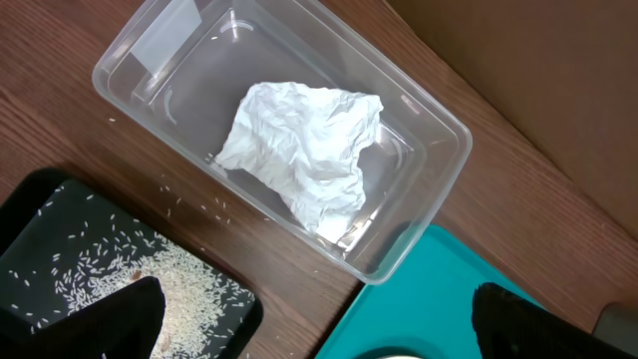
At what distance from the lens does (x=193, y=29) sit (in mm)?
346

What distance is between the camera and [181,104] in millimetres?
367

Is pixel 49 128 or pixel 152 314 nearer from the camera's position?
pixel 152 314

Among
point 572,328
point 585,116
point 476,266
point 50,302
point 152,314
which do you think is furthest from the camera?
point 476,266

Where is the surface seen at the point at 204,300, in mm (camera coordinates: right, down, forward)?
(-132, 136, 365)

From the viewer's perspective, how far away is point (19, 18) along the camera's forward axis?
1.131ft

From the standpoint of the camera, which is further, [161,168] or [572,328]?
[161,168]

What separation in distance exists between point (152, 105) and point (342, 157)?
22.0 cm

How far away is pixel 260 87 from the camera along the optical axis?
0.340m

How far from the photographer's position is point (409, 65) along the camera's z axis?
1.419ft

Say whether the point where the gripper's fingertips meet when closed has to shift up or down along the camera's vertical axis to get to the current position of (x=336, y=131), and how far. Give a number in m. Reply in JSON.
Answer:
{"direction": "up", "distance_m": 0.088}

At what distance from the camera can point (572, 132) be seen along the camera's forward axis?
0.401 metres

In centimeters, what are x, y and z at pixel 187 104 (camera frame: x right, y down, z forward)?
(-15.2, -8.7, 36.9)

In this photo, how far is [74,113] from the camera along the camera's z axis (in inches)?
13.82

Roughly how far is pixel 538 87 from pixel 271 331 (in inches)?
16.96

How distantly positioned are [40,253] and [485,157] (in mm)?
547

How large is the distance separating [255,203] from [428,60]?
0.981ft

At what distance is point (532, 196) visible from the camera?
46.2cm

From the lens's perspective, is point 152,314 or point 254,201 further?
point 254,201

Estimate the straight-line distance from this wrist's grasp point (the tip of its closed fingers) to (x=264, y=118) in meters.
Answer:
0.271

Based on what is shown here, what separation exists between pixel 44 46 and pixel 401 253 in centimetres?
43.5

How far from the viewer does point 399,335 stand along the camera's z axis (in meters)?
0.412

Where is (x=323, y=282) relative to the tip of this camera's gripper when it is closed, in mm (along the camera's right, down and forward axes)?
(3, 92, 302)

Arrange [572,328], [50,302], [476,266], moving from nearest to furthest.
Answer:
[572,328], [50,302], [476,266]

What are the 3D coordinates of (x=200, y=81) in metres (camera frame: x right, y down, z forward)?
(-0.139, -0.114, 0.372)

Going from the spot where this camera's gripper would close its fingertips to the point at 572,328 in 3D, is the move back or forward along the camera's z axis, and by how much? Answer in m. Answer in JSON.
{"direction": "back", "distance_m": 0.028}

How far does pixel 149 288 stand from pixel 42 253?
0.352m
